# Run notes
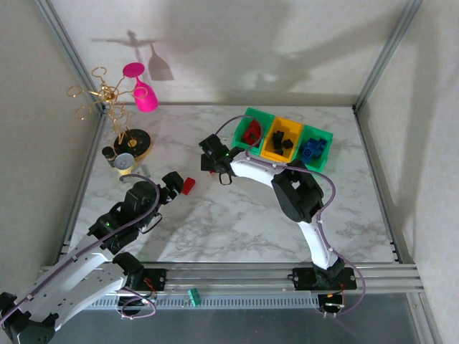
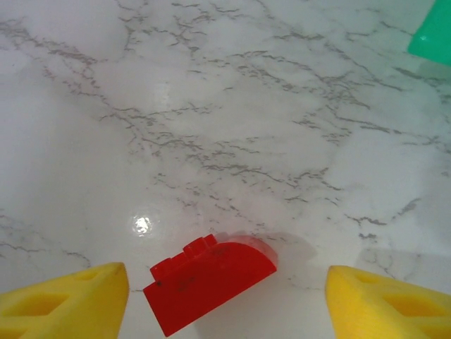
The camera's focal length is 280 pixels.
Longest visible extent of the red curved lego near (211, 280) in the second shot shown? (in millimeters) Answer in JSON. {"result_mm": 53}
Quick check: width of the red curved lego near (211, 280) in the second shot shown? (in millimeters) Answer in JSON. {"result_mm": 28}
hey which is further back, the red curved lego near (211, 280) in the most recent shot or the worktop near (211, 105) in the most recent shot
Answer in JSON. {"result": "worktop"}
